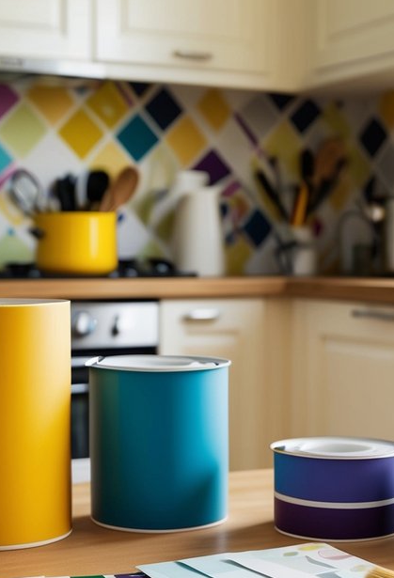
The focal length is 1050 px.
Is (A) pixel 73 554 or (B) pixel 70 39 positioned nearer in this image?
(A) pixel 73 554

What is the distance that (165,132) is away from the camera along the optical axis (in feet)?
12.1

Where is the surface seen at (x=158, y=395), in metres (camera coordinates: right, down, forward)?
(-0.03, 0.08, 0.82)

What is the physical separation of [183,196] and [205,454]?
2.74 meters

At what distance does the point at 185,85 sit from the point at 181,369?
9.78 ft

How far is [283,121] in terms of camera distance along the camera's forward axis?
3.88m

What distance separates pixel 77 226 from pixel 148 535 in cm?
241

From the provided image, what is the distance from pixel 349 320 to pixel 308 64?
1.03 meters

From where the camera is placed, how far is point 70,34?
3.21 m

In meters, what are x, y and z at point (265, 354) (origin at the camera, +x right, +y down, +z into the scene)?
(0.22, 0.21, 3.29)

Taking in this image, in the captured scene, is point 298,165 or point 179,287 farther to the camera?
point 298,165

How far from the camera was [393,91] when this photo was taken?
12.4 feet

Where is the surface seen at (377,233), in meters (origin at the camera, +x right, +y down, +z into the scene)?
(0.63, -0.19, 3.69)

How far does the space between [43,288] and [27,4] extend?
34.9 inches

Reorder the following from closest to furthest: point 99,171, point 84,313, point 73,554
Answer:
point 73,554 → point 84,313 → point 99,171

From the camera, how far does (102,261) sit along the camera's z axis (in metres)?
3.22

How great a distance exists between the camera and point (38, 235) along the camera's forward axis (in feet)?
10.6

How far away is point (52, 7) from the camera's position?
3192 millimetres

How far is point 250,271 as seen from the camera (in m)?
3.82

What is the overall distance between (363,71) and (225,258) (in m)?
0.85

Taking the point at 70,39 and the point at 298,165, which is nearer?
the point at 70,39

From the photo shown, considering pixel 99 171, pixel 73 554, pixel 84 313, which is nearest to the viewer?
pixel 73 554

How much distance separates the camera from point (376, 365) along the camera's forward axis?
2.95m
